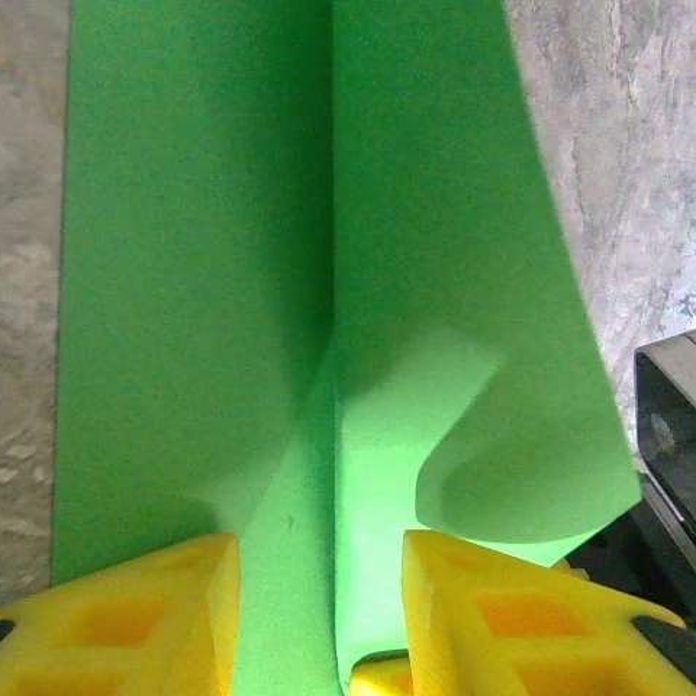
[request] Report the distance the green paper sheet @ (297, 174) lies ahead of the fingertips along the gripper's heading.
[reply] 2.2 cm
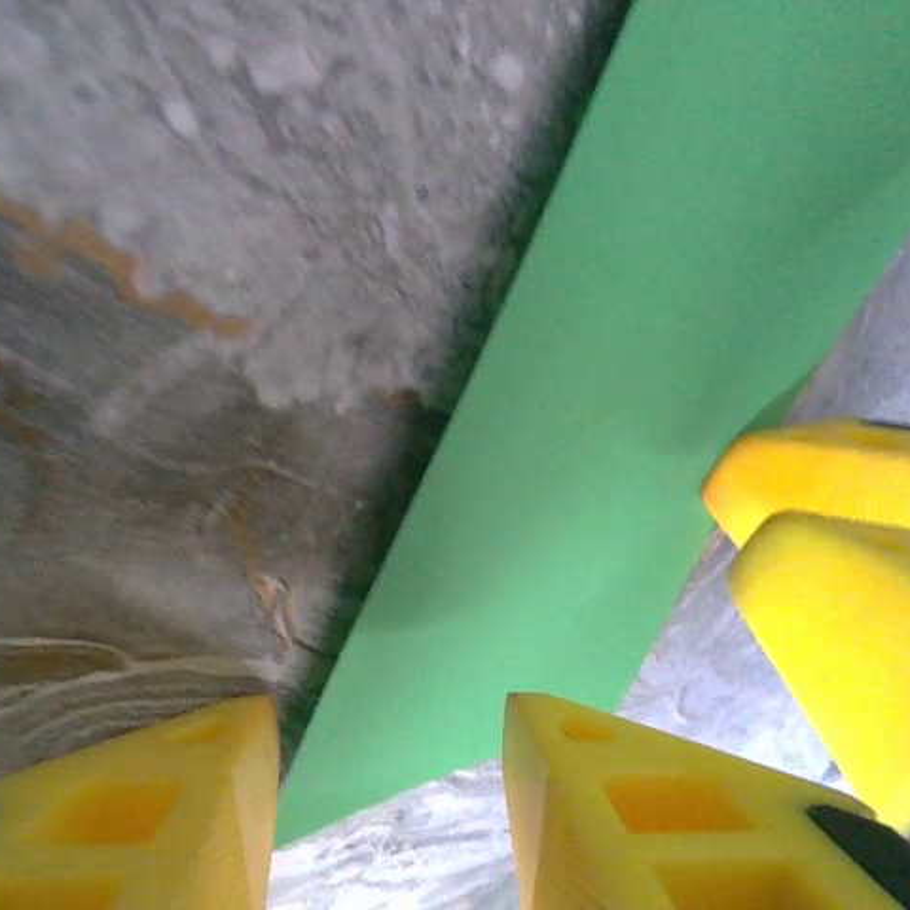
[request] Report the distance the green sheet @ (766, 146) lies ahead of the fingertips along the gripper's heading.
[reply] 3.6 cm
